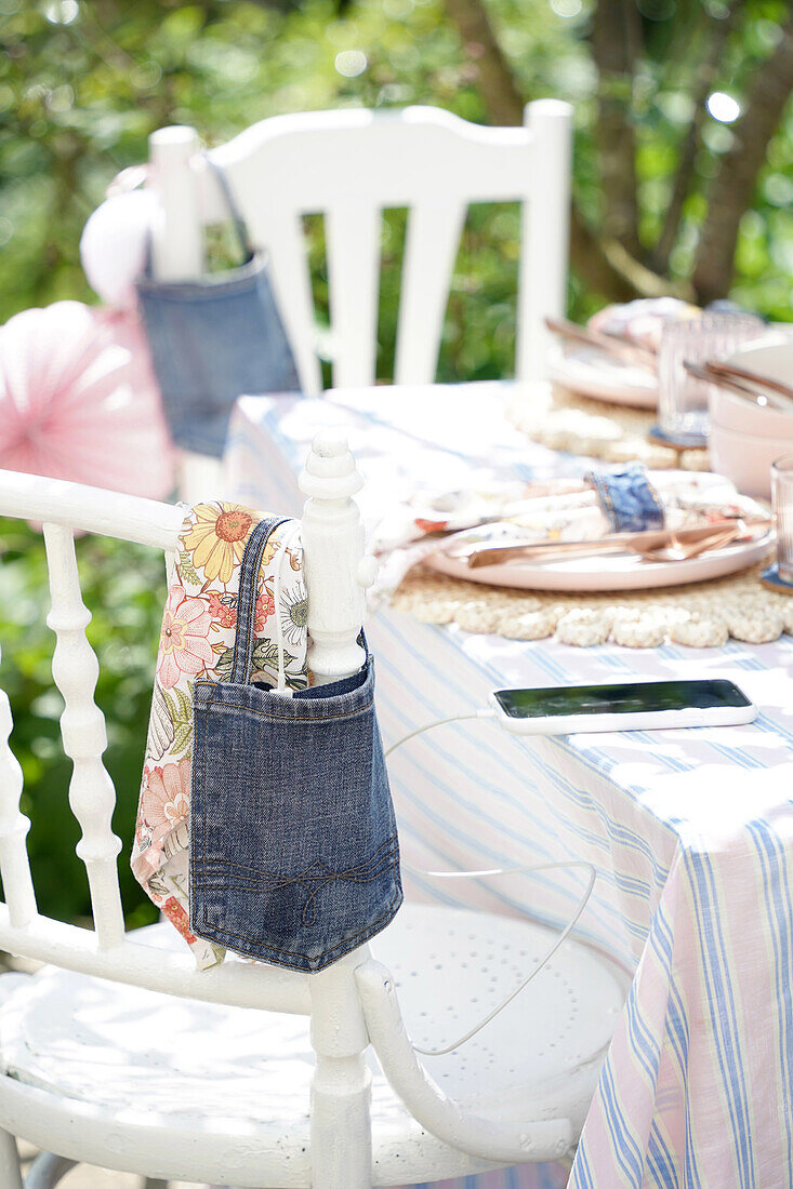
Q: how much farther is the spot at pixel x=582, y=539 compared to the floral fabric napkin located at x=206, y=658
A: 0.34 metres
Q: The floral fabric napkin located at x=206, y=658 to the smartphone located at x=622, y=706, how far?
A: 0.27 metres
Q: What's the depth to the smartphone located at x=622, y=706?
A: 1.21 metres
Q: Give me the depth of the crochet placemat located at x=595, y=429.
A: 1.73 metres
Q: Checking: how far is the denim bucket bag located at x=289, y=809 from my camera right now?
A: 1.08 metres
Q: Measure how far the spot at pixel x=582, y=539 and the white plate located at x=607, y=570 are from each other.
A: 0.06 metres
